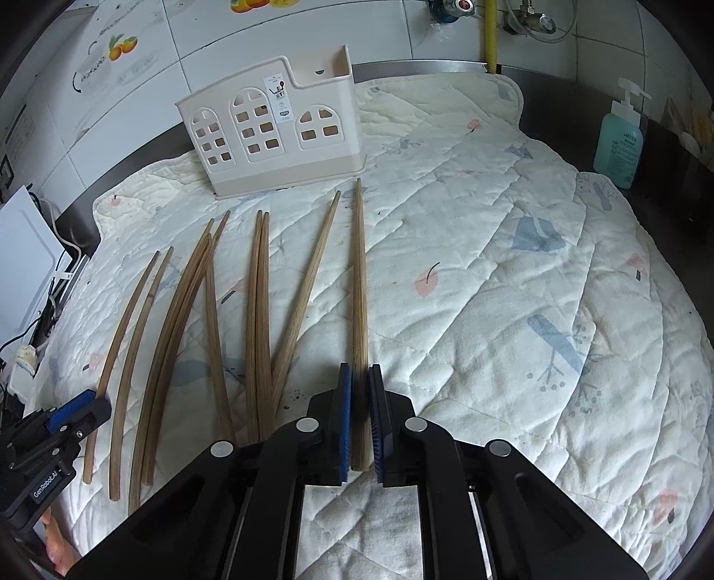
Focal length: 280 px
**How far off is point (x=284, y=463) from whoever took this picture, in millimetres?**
About 62 mm.

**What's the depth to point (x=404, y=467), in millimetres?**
About 67 mm.

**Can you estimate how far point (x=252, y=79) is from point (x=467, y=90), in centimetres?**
About 29.1 cm.

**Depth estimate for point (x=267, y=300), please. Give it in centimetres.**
About 16.7 cm.

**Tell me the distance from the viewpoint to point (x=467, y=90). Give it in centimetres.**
About 28.0 cm.

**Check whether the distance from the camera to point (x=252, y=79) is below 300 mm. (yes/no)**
Yes.

